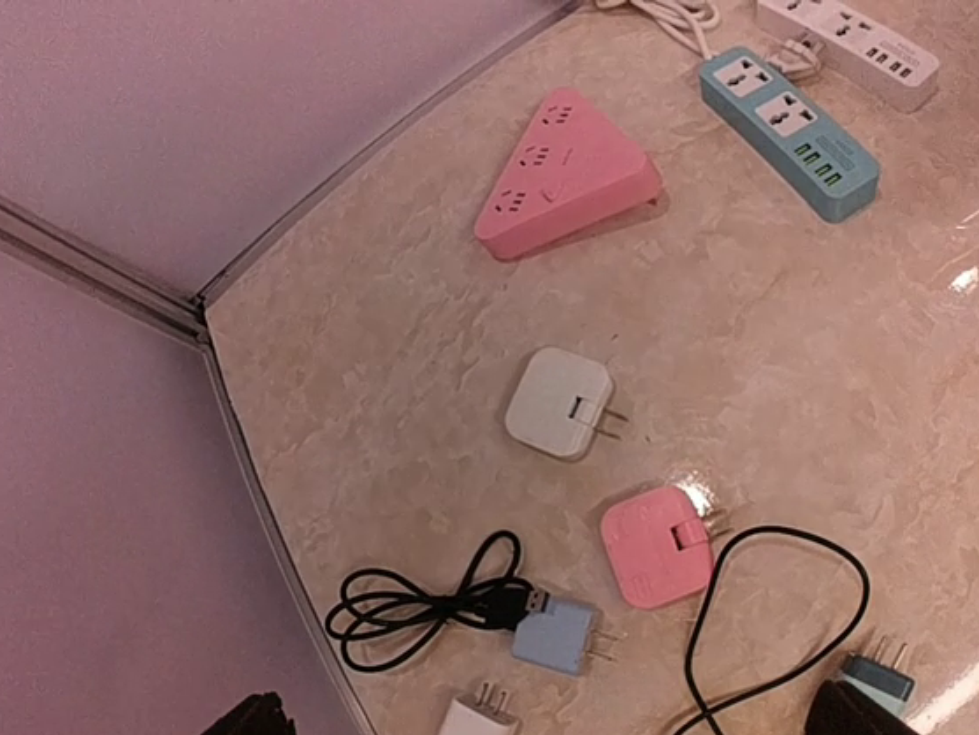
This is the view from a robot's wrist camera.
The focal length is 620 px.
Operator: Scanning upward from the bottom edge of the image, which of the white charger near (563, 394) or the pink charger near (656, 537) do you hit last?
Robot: the white charger
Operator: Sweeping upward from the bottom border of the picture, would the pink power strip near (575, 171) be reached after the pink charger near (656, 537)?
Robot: yes
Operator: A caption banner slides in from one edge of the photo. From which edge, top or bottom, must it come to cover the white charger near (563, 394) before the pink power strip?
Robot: bottom
